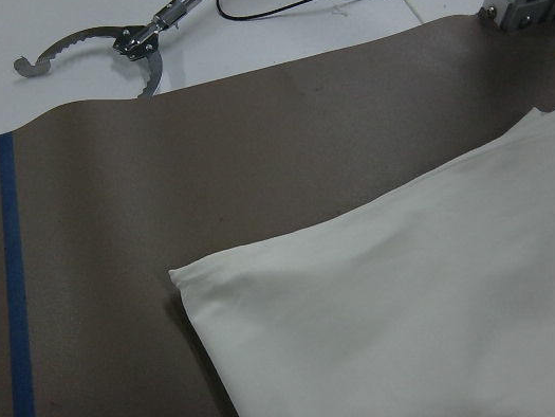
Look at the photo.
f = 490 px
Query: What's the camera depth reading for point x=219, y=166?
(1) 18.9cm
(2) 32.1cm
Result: 2
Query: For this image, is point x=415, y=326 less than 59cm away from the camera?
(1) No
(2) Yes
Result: 2
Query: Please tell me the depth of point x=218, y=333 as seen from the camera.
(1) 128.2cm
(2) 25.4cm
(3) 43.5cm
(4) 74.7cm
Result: 2
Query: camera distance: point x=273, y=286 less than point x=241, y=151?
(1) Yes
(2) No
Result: 1
